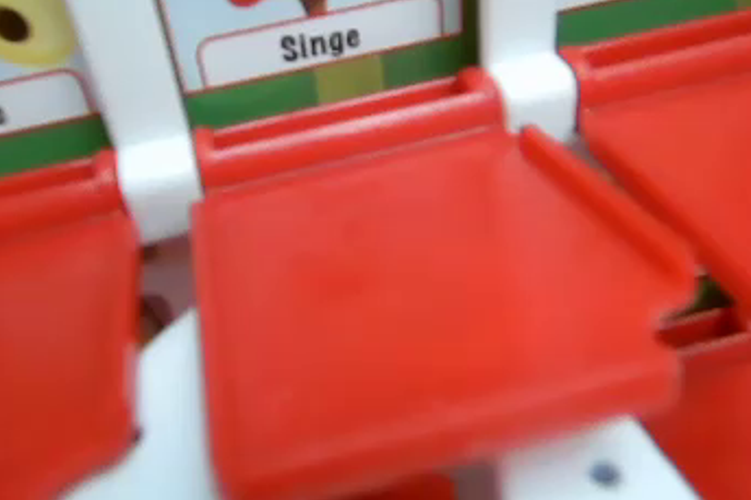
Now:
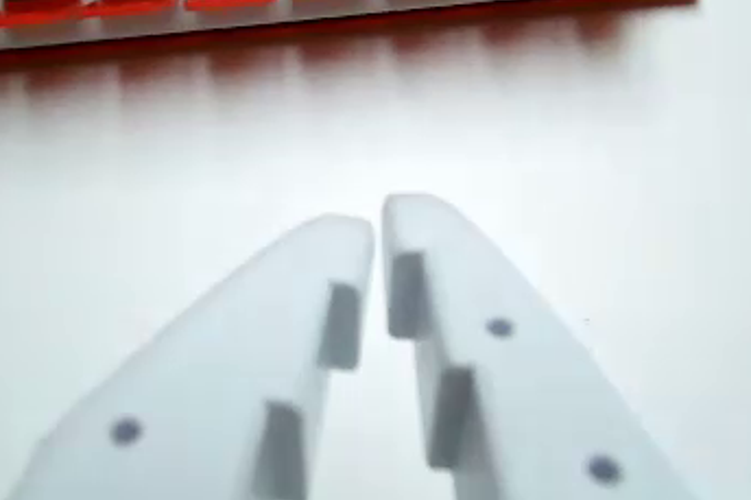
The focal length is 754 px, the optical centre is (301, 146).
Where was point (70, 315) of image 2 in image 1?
out of view
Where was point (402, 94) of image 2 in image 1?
out of view
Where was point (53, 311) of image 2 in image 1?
out of view
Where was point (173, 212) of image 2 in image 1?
out of view
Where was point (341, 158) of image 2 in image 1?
out of view
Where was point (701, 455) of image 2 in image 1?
out of view
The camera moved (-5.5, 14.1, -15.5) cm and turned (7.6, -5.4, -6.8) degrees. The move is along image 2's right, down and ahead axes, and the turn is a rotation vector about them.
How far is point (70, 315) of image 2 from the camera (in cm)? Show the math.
Match in image 1: out of view, so can't triangulate
Depth by eye ≈ 22.5 cm
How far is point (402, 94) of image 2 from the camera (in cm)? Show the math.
Match in image 1: out of view, so can't triangulate
Depth by eye ≈ 25.0 cm
